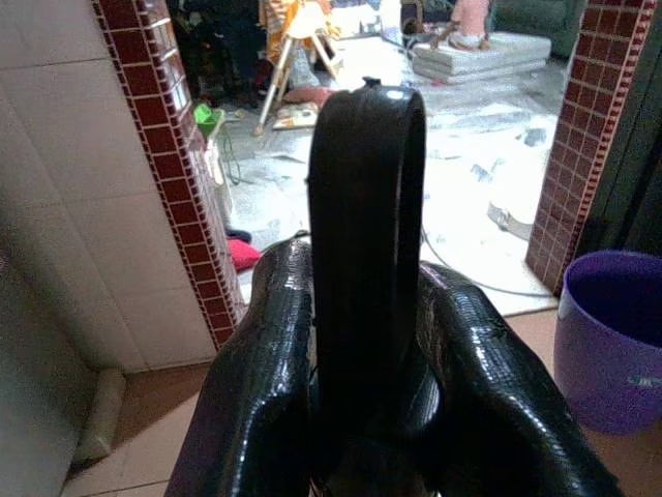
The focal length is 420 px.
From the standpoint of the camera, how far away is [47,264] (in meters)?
0.894

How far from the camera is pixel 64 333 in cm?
89.9

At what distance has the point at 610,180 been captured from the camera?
0.997 m

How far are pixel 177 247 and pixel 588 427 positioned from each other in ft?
3.108

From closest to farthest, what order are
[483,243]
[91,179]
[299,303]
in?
[299,303] → [91,179] → [483,243]

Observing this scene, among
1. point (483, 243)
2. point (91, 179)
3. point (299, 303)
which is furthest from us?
point (483, 243)

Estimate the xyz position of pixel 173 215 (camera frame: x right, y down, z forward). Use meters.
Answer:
(-0.324, -0.062, 0.855)

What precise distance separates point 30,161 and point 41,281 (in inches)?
11.00

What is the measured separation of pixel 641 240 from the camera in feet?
3.473

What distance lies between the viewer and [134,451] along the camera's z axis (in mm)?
921

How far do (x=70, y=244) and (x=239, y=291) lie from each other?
412 millimetres

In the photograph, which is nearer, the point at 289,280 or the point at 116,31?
the point at 289,280

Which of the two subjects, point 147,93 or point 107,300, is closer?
point 147,93

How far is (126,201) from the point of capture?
0.836 m

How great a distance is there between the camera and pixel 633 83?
0.874 m

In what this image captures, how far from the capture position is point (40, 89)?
0.710 m

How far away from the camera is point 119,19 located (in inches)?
25.92

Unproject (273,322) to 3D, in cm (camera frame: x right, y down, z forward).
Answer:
(-0.9, 1.1, 6.2)

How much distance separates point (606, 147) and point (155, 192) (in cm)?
98.5

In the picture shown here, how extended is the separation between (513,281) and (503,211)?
299 mm

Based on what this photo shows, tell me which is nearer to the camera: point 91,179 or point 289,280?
point 289,280

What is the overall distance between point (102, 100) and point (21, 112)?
0.141 meters

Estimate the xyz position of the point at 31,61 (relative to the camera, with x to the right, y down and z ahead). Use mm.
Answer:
(-489, -300, 686)
